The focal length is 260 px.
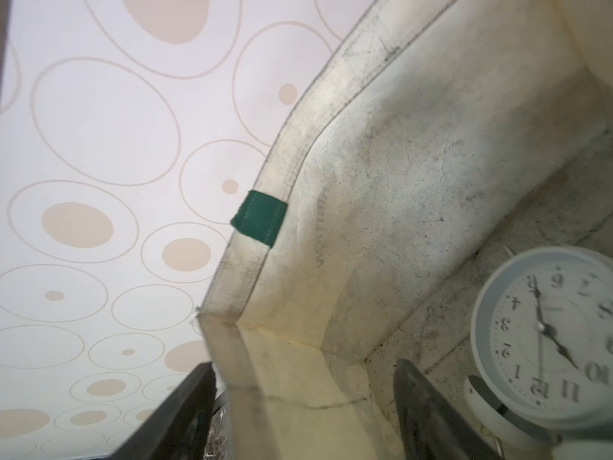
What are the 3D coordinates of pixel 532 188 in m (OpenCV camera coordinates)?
(0.211, -0.036, 0.243)

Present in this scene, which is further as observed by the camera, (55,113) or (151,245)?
(151,245)

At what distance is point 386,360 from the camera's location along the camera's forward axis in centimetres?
30.4

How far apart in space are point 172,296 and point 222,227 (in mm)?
136

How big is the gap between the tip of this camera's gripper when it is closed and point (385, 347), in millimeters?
249

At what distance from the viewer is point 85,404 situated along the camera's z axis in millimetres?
467

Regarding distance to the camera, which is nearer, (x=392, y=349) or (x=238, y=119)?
(x=238, y=119)

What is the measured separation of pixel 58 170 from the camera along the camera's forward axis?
22.5cm

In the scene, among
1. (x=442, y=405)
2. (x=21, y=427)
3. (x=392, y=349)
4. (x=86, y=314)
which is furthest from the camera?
(x=21, y=427)

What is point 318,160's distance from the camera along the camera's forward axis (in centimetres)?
18.8

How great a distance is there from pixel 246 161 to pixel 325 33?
0.132 metres

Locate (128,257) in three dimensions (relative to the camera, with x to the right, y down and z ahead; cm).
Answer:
(-21.3, 3.1, 30.5)

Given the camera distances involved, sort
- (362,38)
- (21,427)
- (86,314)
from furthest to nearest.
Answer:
(21,427)
(86,314)
(362,38)

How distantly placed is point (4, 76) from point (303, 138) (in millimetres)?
216

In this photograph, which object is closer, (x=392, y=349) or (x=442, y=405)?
(x=442, y=405)

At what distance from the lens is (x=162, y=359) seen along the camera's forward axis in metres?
0.456

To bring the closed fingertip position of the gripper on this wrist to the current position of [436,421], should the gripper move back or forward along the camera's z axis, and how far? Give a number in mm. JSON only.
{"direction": "back", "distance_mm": 29}

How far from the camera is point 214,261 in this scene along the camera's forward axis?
0.352 meters

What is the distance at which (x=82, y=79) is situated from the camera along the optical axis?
0.192 meters

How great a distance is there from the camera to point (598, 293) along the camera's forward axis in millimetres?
155

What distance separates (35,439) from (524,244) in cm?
84.2

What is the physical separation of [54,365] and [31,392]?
0.258 ft

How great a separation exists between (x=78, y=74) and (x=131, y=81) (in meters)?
0.035

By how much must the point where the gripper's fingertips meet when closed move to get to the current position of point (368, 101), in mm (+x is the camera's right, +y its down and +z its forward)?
(41, -128, 71)

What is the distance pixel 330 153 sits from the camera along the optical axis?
18.7cm

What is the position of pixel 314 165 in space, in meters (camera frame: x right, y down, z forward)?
(0.006, -0.044, 0.189)

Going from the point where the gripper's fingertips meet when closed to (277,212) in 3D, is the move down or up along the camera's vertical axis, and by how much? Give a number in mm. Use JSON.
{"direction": "up", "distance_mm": 62}
